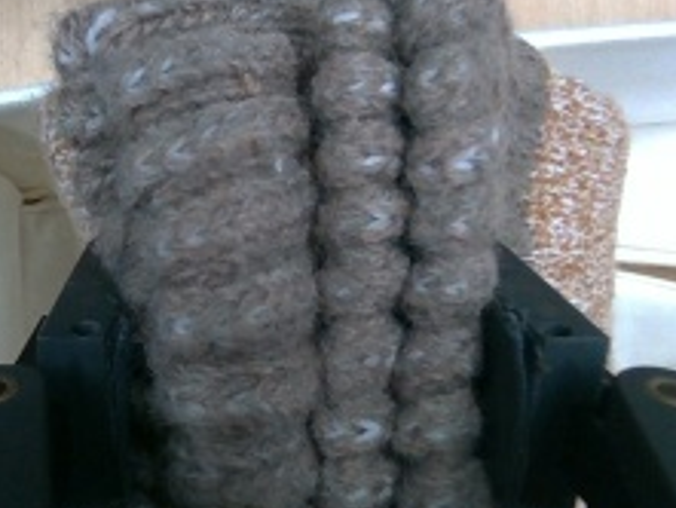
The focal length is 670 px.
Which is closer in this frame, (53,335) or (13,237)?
(53,335)

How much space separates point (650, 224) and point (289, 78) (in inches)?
9.34

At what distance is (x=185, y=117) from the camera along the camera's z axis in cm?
7.7

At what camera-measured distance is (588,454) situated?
0.079 metres

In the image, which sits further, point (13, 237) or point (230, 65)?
point (13, 237)

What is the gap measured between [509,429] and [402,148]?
35 mm

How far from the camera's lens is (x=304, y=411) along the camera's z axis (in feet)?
0.266

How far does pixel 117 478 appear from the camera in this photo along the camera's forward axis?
74 mm

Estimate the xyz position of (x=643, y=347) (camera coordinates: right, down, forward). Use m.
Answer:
(0.116, 0.036, 0.279)

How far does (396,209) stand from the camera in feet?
0.269

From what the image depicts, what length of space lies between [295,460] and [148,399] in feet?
0.063

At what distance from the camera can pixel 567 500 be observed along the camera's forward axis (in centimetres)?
8.2

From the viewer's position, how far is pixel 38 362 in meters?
0.070

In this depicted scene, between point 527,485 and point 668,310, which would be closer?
point 527,485

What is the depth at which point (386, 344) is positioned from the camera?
8.3 cm

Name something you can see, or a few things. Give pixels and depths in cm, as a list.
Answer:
- knitted roll [319,280]: 8.3 cm

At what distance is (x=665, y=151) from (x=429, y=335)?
240mm

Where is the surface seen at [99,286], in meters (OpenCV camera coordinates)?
(-0.031, 0.004, 0.082)
